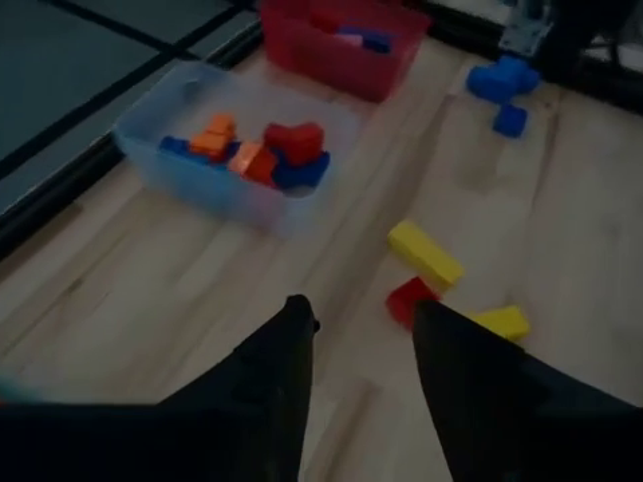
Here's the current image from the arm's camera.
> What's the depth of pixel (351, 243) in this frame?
Roughly 40.1 centimeters.
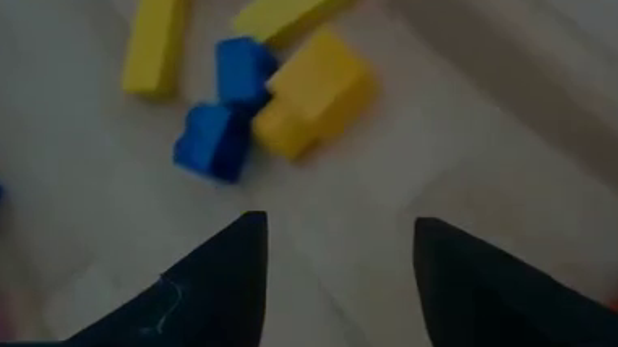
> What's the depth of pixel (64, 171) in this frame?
Roughly 30.2 centimeters.
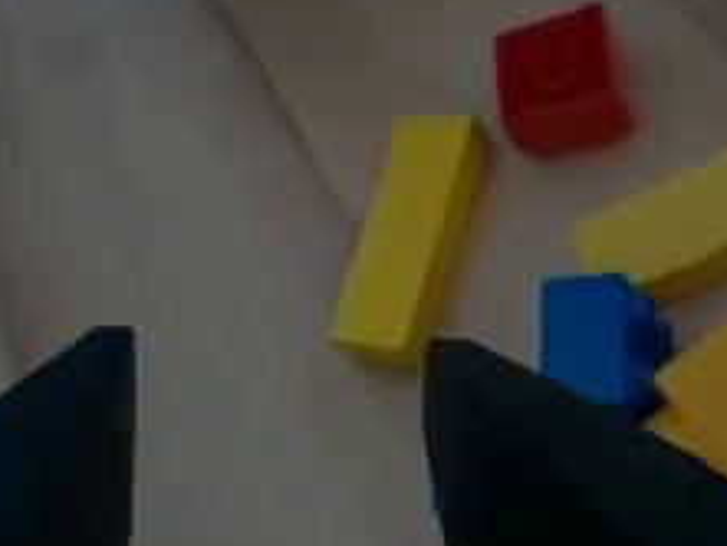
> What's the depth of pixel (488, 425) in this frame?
Roughly 9.2 centimeters.
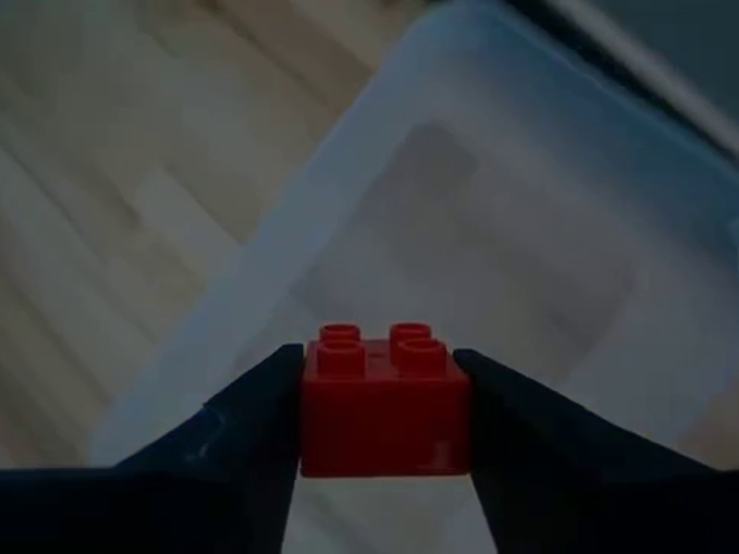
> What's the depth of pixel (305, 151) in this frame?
Roughly 21.2 centimeters.
